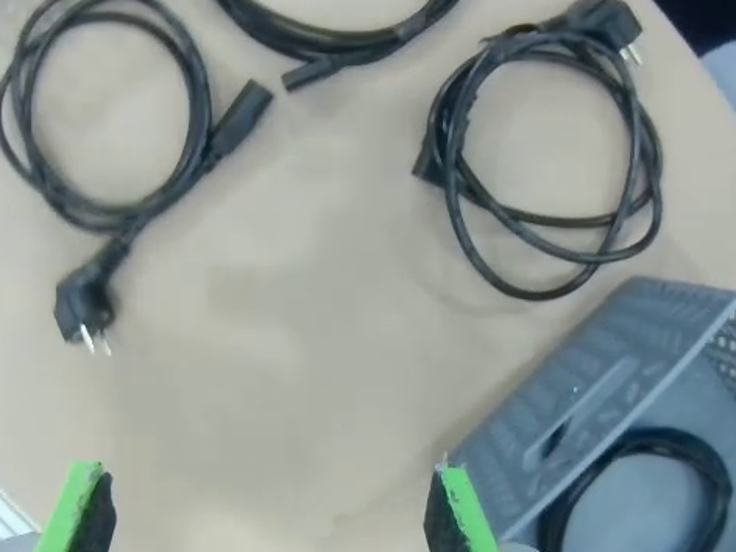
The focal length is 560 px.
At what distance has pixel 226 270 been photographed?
343mm

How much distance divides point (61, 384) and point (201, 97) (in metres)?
0.214

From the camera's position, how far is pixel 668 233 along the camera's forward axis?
351 millimetres

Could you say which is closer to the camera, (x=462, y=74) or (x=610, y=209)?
(x=462, y=74)

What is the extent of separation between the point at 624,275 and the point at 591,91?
0.403 ft

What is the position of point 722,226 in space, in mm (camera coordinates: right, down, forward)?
(254, -40, 353)

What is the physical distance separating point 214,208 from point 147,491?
20.4cm

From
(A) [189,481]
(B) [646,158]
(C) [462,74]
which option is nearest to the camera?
(C) [462,74]

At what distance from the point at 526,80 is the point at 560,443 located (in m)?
0.218

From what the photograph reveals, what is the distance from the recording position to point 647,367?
0.254 meters

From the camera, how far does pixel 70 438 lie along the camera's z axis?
35.3cm

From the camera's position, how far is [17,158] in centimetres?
32.7

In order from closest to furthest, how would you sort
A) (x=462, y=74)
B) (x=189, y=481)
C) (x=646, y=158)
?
1. (x=462, y=74)
2. (x=646, y=158)
3. (x=189, y=481)

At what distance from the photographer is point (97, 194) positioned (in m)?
0.332

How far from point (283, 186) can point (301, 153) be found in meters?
0.023

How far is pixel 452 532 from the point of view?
10.7cm

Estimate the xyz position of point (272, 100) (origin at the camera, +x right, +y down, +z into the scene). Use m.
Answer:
(-0.057, -0.107, 0.331)

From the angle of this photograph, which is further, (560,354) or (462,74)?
(560,354)

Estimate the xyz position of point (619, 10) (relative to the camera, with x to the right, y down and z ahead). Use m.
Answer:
(0.153, -0.166, 0.299)

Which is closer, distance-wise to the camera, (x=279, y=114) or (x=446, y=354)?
(x=279, y=114)

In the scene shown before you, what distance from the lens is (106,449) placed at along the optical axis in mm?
355

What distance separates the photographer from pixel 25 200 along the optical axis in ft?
1.086

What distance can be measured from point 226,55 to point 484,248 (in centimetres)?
19.9
